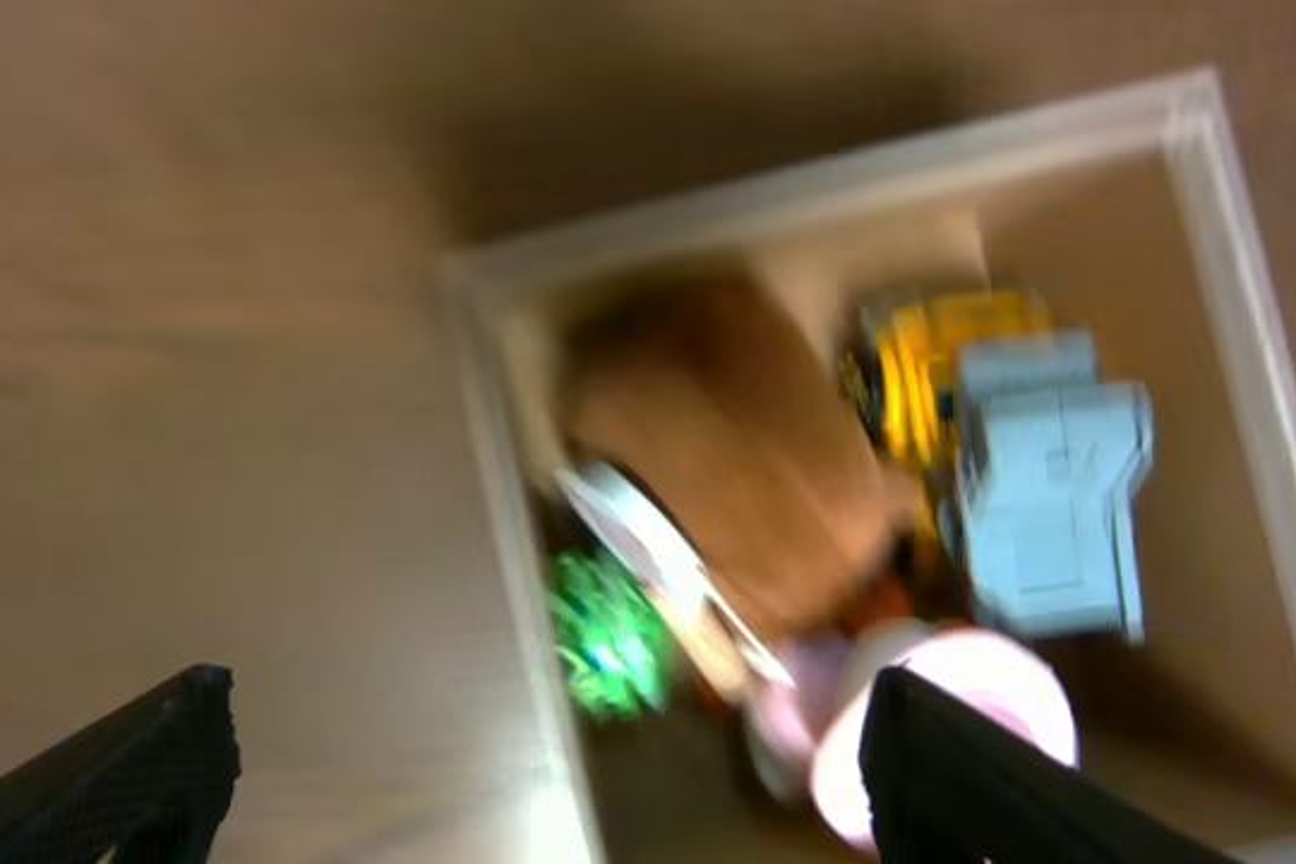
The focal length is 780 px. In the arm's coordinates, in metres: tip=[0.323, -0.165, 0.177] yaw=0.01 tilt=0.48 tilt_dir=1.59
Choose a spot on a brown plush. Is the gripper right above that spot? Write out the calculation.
Brown plush: at (704, 404)
Spot straight below the gripper: (538, 539)
Gap right in the image ~ 0.042 m
Gap up in the image ~ 0.044 m
Image right, in the arm's axes = (cos(yaw), sin(yaw)) = (cos(0.01), sin(0.01)) = (1.000, 0.010)
Image up, in the arm's axes = (-sin(yaw), cos(yaw)) = (-0.010, 1.000)
Move = gap right * image right + gap up * image up = 0.042 * (1.000, 0.010) + 0.044 * (-0.010, 1.000) = (0.042, 0.044) m
New position = tip + move = (0.323, -0.165) + (0.042, 0.044) = (0.365, -0.121) m
Distance to move = sqrt(0.042**2 + 0.044**2) = 0.061 m
Lined up (within 0.02 m)? 0.061 >= 0.02, so no
